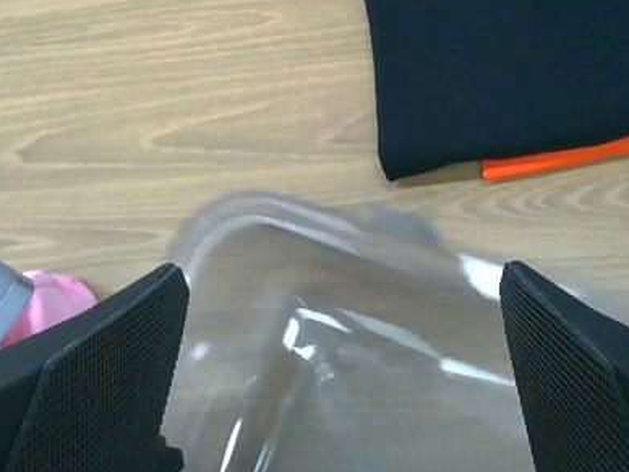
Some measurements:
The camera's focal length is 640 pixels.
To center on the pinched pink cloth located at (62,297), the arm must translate left.
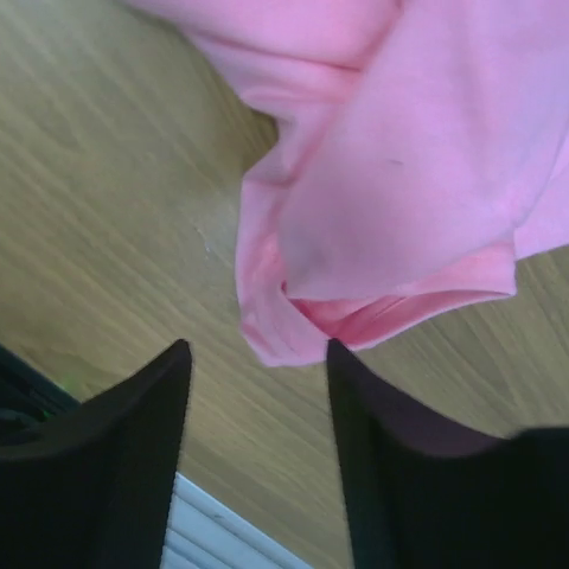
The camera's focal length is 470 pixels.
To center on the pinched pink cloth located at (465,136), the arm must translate right.
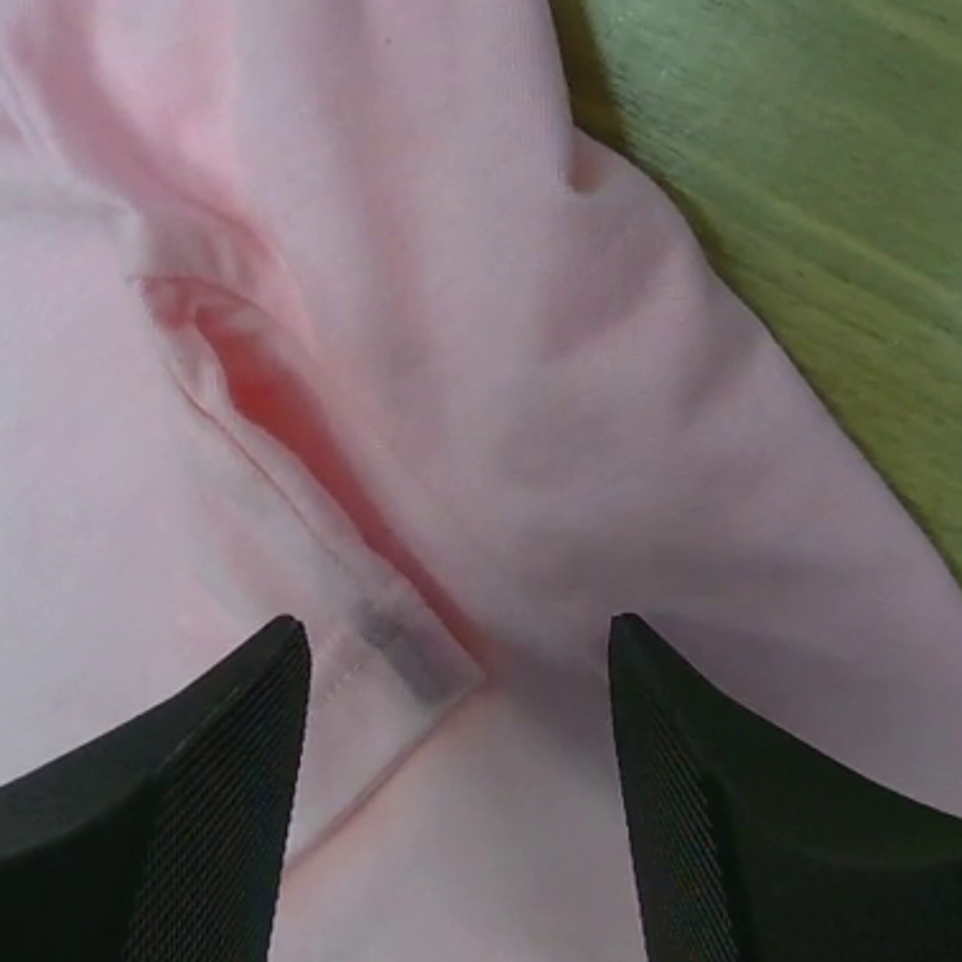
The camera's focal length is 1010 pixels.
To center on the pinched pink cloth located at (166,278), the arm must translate left.
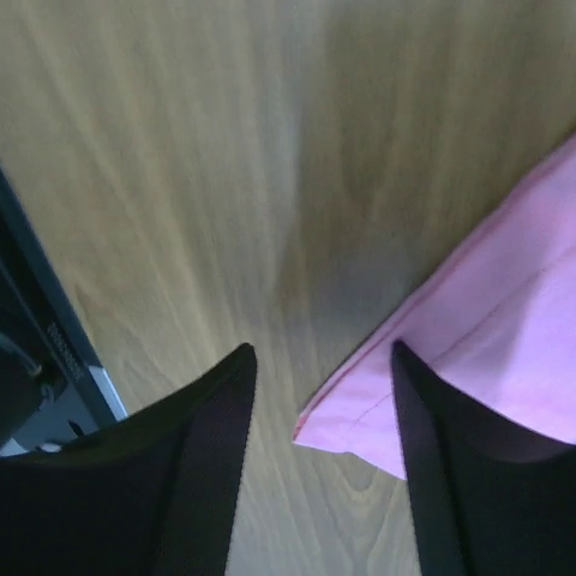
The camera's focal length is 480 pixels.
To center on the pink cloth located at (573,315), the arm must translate right.
